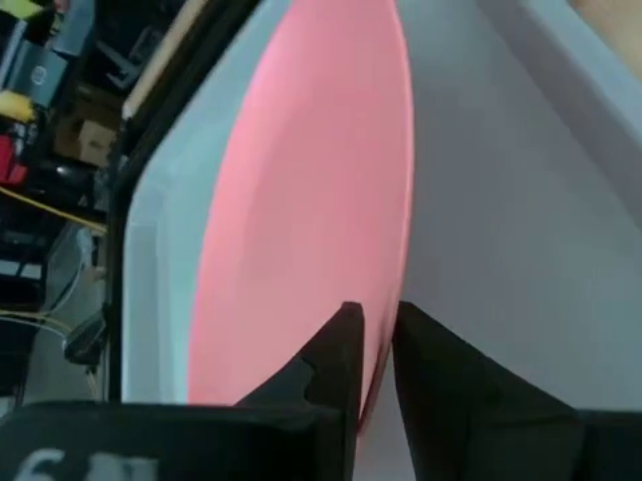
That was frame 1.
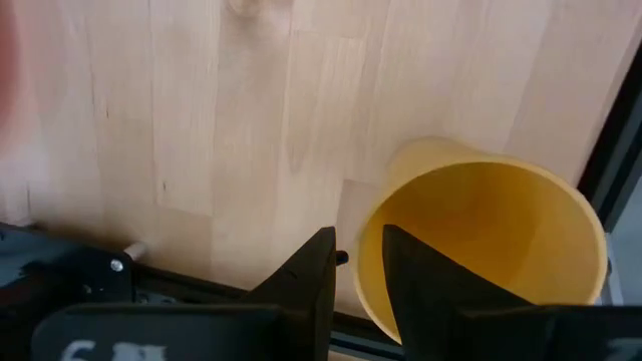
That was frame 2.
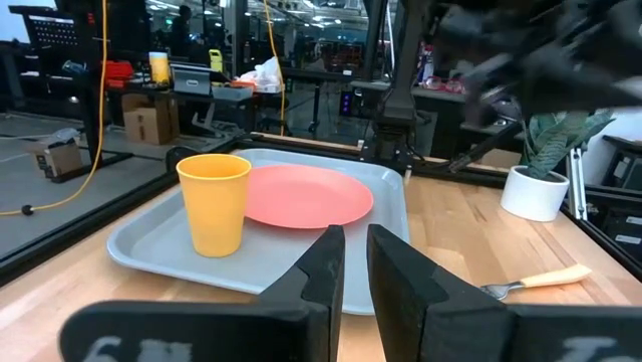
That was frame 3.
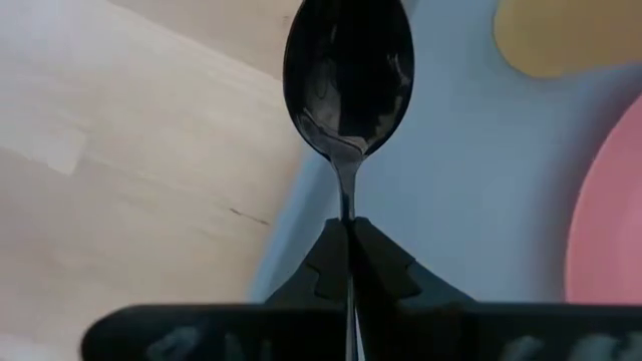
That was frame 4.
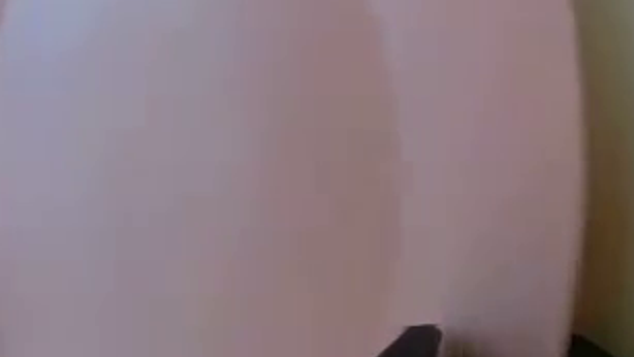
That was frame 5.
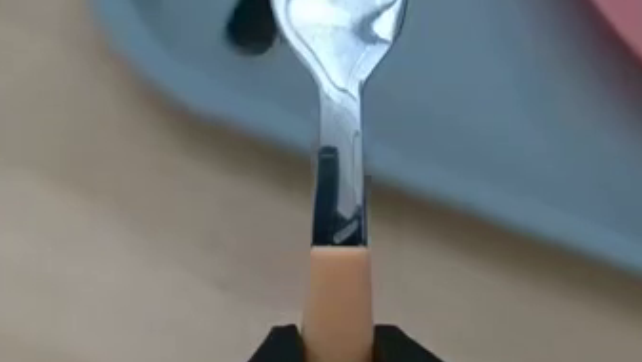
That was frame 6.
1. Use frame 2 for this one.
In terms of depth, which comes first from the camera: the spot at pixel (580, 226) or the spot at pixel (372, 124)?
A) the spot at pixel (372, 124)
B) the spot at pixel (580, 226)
B) the spot at pixel (580, 226)
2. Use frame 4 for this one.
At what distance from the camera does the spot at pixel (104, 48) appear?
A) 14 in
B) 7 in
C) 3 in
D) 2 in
B) 7 in
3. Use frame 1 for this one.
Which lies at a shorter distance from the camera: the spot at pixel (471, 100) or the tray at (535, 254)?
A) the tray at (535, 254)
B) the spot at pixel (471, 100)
A) the tray at (535, 254)
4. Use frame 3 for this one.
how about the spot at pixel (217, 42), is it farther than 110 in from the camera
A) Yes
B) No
A) Yes
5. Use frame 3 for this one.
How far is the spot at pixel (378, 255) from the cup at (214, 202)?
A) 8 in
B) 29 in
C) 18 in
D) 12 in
D) 12 in
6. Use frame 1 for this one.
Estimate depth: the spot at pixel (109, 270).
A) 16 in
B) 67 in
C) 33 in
A) 16 in
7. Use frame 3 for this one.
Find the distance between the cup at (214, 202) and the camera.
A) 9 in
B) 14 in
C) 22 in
B) 14 in
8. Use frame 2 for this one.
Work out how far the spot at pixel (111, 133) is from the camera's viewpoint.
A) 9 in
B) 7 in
A) 9 in
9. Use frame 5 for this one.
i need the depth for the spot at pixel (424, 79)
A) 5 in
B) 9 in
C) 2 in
A) 5 in
